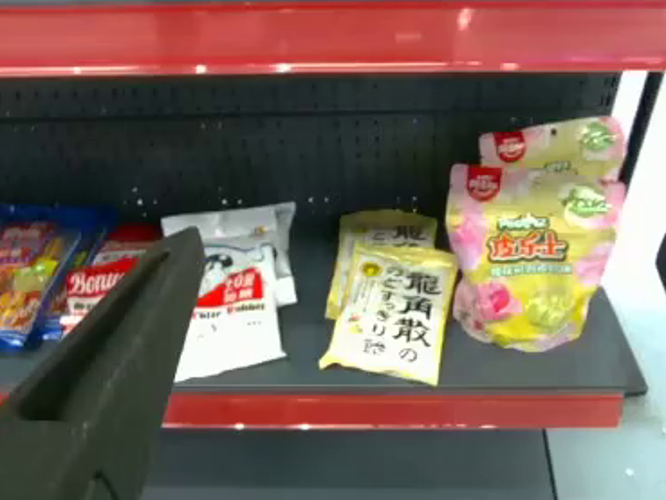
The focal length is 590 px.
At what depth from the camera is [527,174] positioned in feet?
1.953

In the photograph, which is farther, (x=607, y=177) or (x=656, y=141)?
(x=656, y=141)

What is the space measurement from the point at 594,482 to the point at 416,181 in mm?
658

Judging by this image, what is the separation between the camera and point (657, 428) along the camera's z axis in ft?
3.530

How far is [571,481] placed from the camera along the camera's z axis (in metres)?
1.022

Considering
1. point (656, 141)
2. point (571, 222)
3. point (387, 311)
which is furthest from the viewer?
point (656, 141)

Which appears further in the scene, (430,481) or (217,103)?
(430,481)

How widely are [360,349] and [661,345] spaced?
86.6cm

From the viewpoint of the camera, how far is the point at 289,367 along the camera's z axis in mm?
672

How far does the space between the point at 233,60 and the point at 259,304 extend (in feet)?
1.249

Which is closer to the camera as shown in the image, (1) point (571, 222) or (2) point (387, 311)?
(1) point (571, 222)

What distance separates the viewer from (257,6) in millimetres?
359

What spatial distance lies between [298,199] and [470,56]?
1.687ft

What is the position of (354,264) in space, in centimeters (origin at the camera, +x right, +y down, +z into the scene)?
(3.0, 2.0, 74.3)

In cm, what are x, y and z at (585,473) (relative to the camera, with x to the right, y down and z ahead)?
(46.1, 40.9, 102.7)

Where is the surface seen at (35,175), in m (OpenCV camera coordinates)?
(-0.406, -0.100, 0.855)

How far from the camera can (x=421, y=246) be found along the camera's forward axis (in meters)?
0.776

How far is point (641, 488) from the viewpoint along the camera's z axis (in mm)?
1000

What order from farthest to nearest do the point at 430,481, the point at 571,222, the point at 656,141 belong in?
the point at 656,141, the point at 430,481, the point at 571,222

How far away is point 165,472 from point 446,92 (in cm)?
77.1

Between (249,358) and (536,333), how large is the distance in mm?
324

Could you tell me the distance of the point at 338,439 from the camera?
102.6 cm

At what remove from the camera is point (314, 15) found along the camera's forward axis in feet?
1.168
